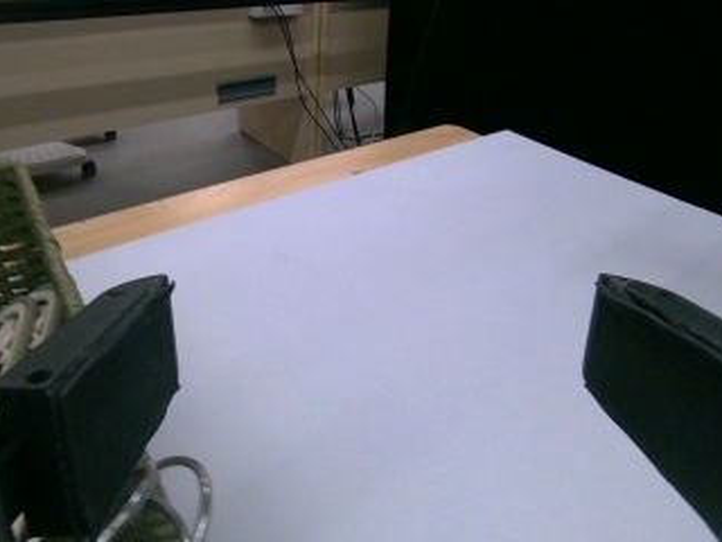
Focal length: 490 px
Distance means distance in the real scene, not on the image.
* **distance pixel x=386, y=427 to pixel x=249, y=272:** 0.18 metres
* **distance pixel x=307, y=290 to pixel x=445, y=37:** 1.18 metres
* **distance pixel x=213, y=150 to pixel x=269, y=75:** 0.56 metres
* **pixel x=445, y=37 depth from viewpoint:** 1.34 metres
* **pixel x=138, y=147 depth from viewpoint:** 1.98 metres
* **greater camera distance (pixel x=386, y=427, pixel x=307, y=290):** pixel x=307, y=290
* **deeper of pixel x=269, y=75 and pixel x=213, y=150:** pixel x=213, y=150
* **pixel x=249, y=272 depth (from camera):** 0.41 metres
